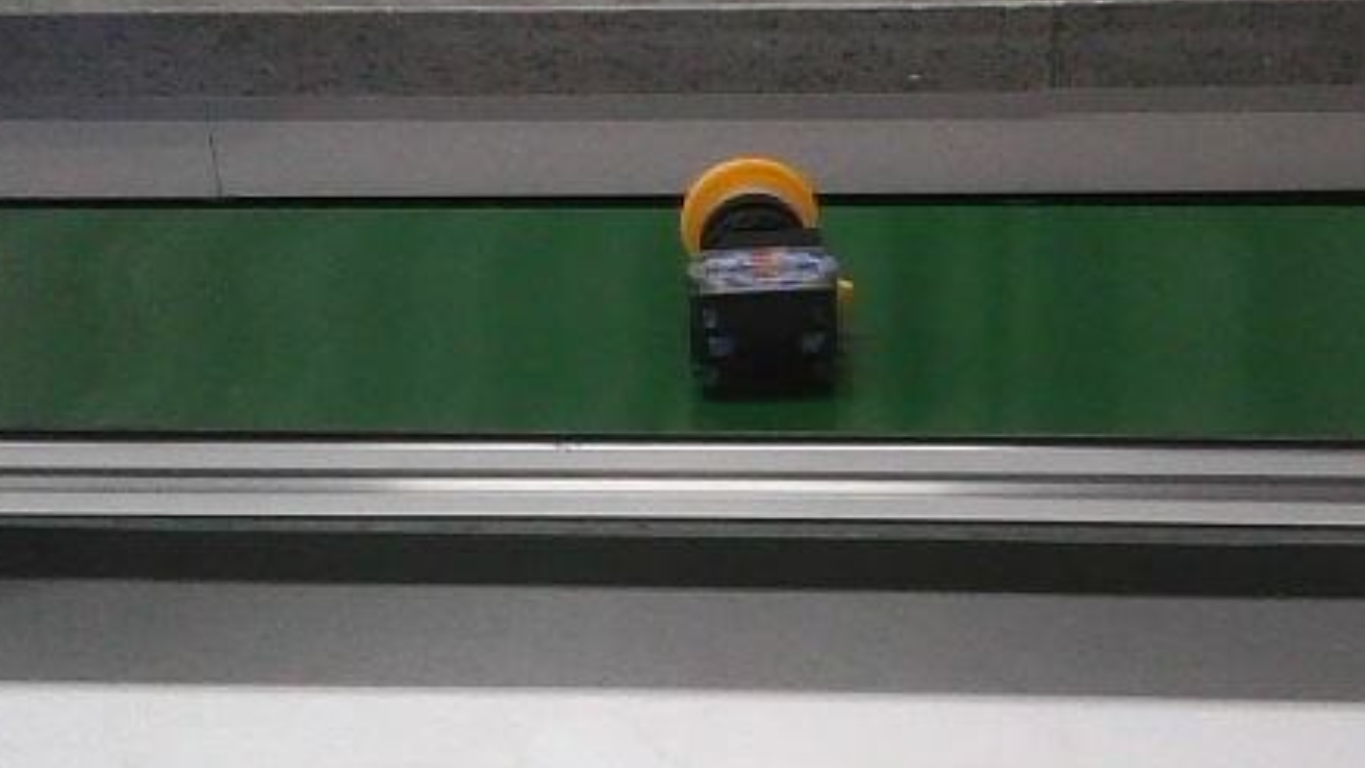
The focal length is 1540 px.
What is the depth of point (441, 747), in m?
0.362
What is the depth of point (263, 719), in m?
0.372
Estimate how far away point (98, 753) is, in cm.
36.0
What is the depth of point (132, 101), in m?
0.695
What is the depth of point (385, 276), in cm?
44.3
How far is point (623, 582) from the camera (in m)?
0.422
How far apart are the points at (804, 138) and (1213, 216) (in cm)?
25.9
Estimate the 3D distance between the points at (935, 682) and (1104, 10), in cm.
35.4
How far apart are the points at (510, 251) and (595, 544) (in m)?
0.092
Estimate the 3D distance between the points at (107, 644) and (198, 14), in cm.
35.0
